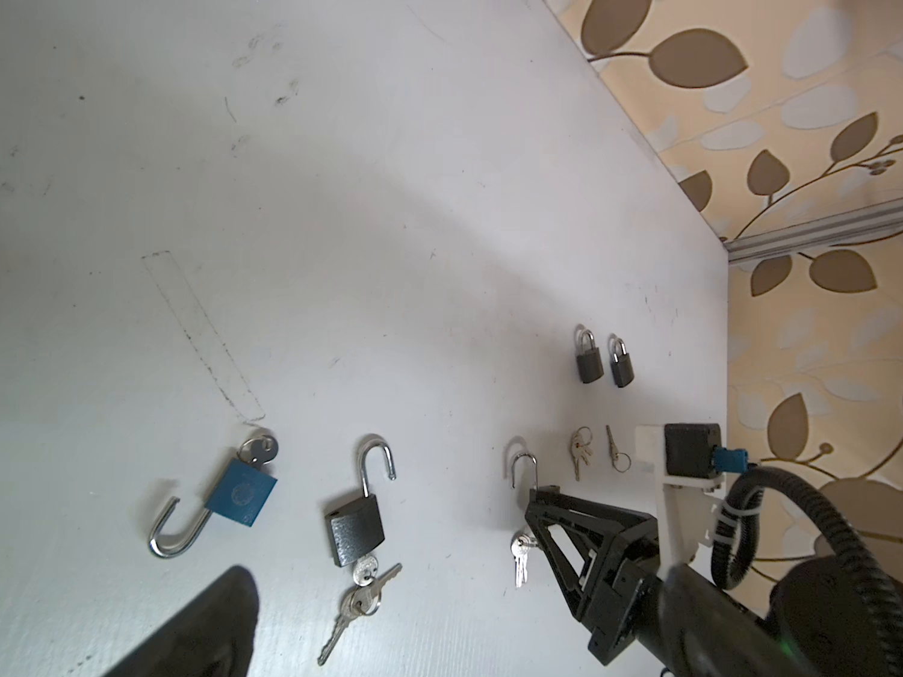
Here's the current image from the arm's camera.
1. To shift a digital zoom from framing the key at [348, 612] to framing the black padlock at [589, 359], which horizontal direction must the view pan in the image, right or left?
Right
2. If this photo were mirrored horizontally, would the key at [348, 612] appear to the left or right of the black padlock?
Right
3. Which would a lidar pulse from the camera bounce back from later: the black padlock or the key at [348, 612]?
The black padlock
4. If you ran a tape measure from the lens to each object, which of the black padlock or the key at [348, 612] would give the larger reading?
The black padlock
